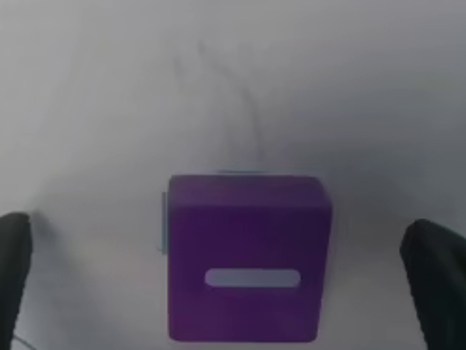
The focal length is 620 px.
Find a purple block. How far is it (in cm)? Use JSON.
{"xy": [250, 221], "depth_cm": 11.1}
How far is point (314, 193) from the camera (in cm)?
11.4
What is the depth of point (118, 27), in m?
0.110
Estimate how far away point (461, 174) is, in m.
0.121
